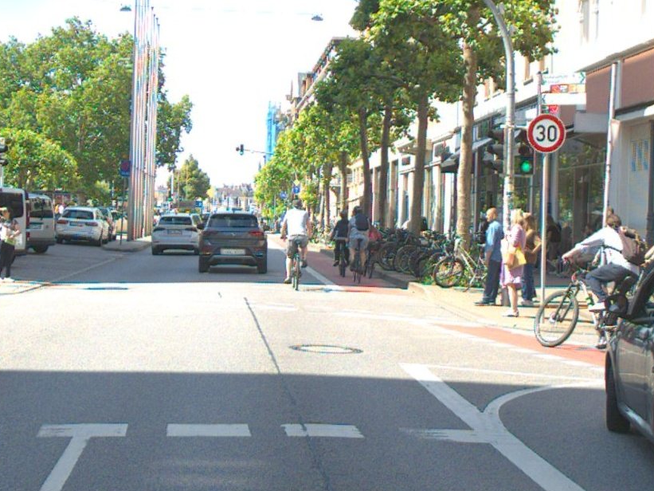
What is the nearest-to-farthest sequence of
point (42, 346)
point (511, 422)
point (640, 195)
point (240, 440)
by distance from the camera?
point (240, 440)
point (511, 422)
point (42, 346)
point (640, 195)

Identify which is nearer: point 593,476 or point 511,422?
point 593,476

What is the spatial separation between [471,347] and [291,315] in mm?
3856

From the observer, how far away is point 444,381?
40.6 feet

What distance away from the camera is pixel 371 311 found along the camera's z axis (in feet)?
68.6

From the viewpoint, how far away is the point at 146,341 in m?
15.1

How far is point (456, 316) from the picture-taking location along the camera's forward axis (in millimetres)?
20887

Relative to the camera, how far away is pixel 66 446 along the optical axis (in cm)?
861

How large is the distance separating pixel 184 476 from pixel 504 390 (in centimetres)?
497

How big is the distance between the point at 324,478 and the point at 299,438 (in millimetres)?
1264

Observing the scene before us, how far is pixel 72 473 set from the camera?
7701mm

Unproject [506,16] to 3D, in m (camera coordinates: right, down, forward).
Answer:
(3.58, -4.38, 26.01)

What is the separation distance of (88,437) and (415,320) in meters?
11.3

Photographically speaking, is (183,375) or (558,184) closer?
(183,375)

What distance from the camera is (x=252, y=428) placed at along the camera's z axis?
30.6 feet

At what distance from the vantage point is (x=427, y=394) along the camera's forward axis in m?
11.5

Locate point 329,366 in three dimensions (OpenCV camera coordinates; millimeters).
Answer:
(22, 1163, 13115)

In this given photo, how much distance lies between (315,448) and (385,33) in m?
20.5

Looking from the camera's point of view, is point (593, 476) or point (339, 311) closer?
point (593, 476)

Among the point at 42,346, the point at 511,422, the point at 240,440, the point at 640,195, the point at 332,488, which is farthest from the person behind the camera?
the point at 640,195

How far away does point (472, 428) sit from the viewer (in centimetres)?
975

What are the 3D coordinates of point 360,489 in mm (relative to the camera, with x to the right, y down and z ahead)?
(188, 1320, 7375)

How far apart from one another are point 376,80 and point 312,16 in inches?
442
